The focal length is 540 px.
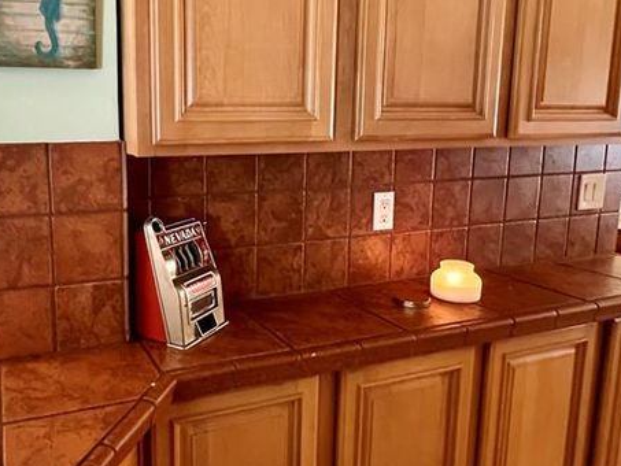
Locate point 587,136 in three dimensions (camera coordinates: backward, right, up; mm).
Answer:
(-1808, 765, 290)

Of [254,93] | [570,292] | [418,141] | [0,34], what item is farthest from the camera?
[570,292]

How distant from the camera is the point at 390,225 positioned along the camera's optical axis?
183cm

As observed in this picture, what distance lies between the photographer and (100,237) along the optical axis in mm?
1140

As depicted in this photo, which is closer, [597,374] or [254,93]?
[254,93]

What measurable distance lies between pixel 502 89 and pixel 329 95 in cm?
55

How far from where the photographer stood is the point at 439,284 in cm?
172

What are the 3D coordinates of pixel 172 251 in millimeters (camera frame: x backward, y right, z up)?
(-1226, -330, -42)

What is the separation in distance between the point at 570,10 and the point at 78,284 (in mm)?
1527

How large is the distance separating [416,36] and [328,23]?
0.26 m

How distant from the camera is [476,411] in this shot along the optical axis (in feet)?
5.38

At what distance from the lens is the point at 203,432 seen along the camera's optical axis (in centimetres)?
118

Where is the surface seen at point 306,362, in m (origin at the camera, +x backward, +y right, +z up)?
(-1.28, -0.03, -0.29)

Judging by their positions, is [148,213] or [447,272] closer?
[148,213]

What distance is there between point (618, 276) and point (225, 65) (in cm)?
156

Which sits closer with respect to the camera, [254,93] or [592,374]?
[254,93]

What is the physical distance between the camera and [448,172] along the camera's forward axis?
1.92m

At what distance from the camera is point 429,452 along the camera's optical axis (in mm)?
1584

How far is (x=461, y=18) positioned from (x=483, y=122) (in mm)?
277

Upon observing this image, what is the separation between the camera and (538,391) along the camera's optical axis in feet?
5.73

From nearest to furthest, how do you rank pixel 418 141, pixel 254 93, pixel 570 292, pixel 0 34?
pixel 0 34 < pixel 254 93 < pixel 418 141 < pixel 570 292

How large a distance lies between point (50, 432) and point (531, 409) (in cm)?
137

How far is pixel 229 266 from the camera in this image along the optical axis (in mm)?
1542
